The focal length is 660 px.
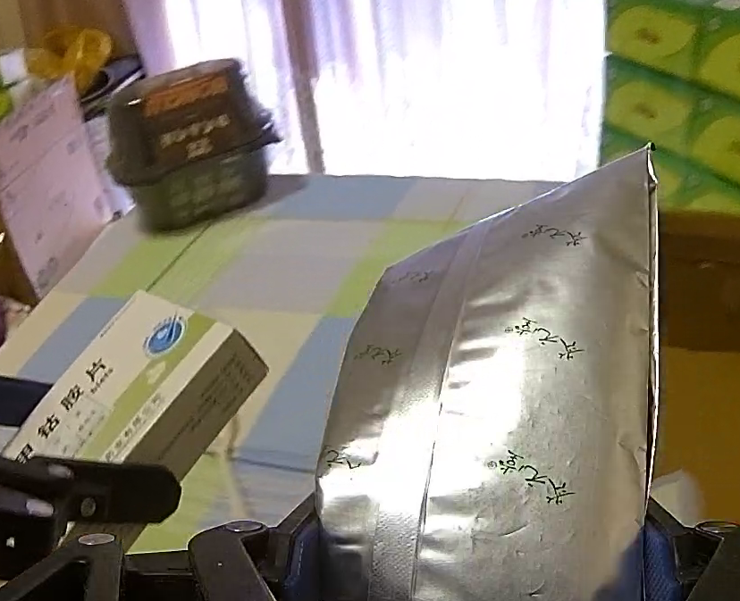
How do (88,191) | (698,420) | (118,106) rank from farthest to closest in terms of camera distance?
(88,191), (118,106), (698,420)

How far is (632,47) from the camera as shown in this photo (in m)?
0.606

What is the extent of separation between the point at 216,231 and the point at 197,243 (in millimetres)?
29

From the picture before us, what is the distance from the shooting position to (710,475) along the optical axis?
0.403 meters

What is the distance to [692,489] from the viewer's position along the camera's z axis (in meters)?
0.311

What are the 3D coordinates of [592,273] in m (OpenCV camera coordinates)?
(0.044, -0.006, 0.128)

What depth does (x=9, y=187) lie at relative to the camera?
4.013 feet

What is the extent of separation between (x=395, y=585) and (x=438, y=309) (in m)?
0.056

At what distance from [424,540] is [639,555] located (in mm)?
36

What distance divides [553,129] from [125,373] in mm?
1531

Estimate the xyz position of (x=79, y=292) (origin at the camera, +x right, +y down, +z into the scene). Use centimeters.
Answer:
(-33.7, -1.2, 72.1)

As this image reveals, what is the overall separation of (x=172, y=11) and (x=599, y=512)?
181.6 centimetres

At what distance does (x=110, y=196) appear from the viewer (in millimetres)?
1644

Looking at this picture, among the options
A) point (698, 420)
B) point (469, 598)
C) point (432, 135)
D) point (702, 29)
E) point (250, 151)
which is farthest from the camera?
point (432, 135)

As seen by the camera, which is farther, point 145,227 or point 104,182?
point 104,182

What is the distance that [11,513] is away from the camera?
0.433 ft

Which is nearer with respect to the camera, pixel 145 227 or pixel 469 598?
pixel 469 598

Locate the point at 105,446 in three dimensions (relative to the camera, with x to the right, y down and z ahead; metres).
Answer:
(-0.088, 0.046, 0.204)

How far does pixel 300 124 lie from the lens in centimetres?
169.4

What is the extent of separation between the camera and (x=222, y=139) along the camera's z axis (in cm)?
74.7

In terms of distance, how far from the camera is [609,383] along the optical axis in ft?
0.376

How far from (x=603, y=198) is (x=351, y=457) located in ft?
0.259

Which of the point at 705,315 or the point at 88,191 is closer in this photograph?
the point at 705,315
